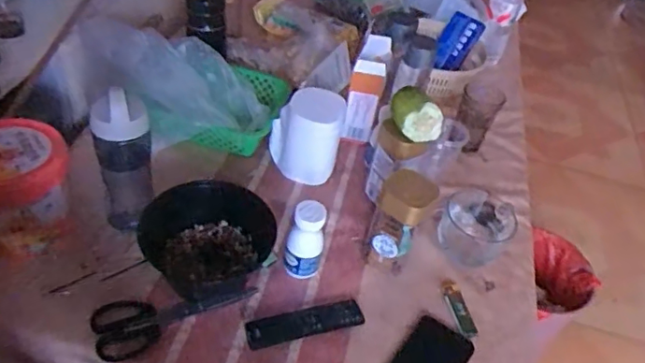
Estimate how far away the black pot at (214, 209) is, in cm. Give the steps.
Edges: (136, 234), (276, 234)
True size ~ 19.1 cm
Size in the image = 276 - 136 = 140 px
Focal length ~ 560 px
Distance = focal length * true size / size in the image = 560 * 19.1 / 140 = 76.4 cm
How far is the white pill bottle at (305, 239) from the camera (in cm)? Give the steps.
Edges: (311, 200), (298, 278)
True size ~ 10.5 cm
Size in the image = sqrt((311 - 298)**2 + (278 - 200)**2) = 79 px
Distance = focal length * true size / size in the image = 560 * 10.5 / 79 = 74.4 cm
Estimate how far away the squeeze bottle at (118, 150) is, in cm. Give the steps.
Edges: (109, 88), (136, 227)
True size ~ 18.2 cm
Size in the image = sqrt((136 - 109)**2 + (227 - 88)**2) = 142 px
Distance = focal length * true size / size in the image = 560 * 18.2 / 142 = 71.8 cm
